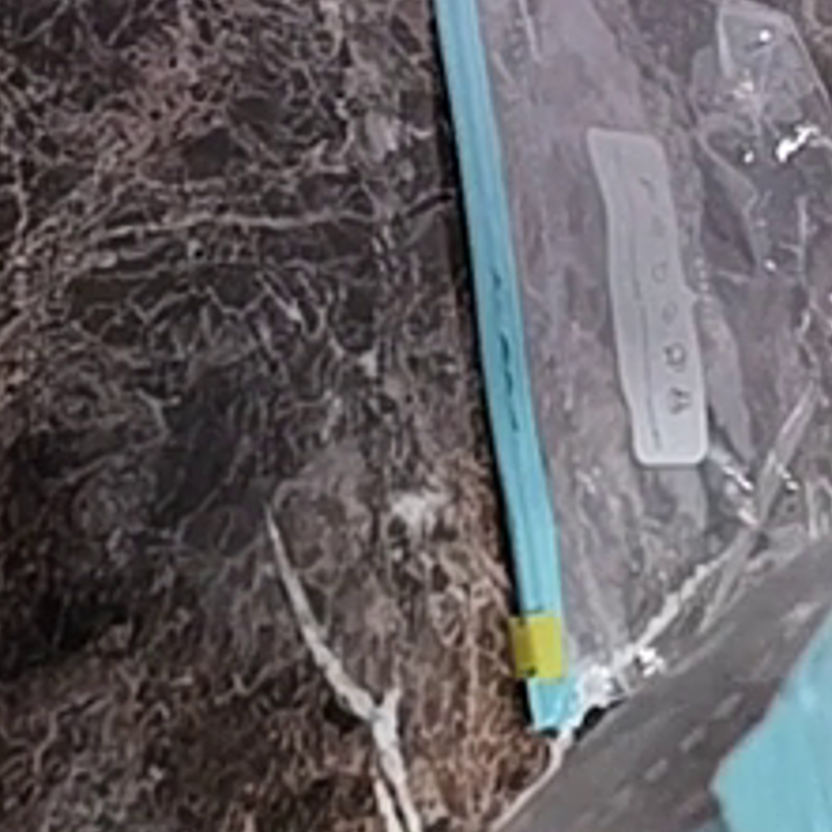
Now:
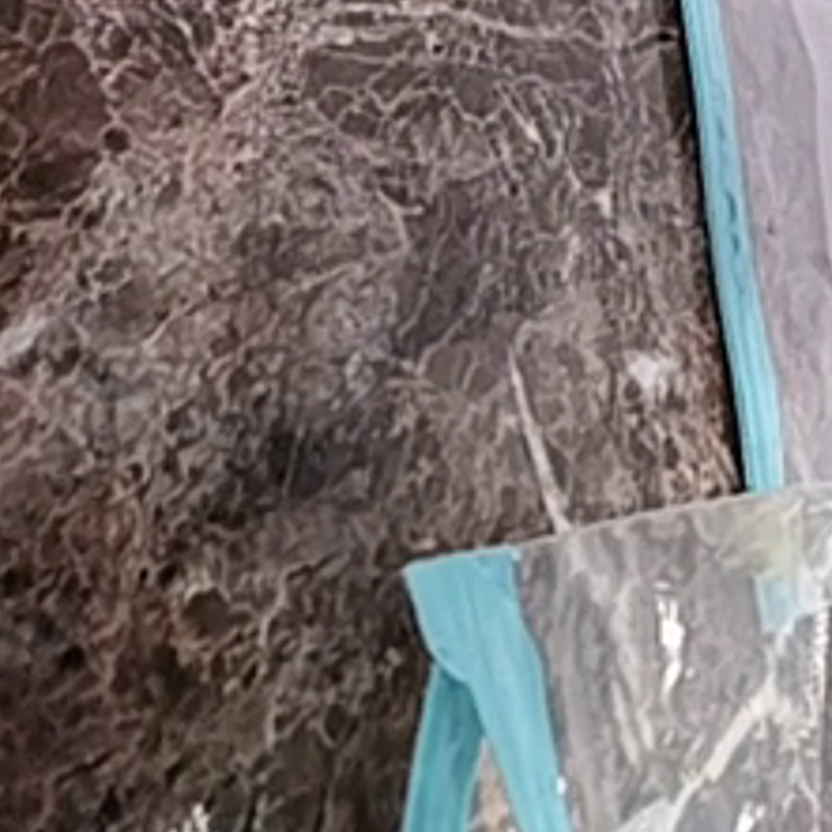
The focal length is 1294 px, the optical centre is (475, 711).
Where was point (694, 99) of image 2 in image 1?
[470, 253]
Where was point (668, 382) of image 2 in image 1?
[436, 515]
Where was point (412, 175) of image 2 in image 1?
[171, 370]
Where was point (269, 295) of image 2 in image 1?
[38, 491]
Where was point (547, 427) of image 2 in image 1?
[305, 569]
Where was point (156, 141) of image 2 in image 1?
out of view
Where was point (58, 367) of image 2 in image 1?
out of view
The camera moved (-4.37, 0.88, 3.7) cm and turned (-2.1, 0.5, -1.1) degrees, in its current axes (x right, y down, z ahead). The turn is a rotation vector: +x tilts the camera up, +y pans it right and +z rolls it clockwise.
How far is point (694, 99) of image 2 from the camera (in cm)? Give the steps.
Same point in image 1: (470, 253)
Lens distortion: too large to triangulate
Estimated depth ≈ 23.1 cm
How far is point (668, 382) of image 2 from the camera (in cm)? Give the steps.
Same point in image 1: (436, 515)
Lens distortion: too large to triangulate
Estimated depth ≈ 22.3 cm
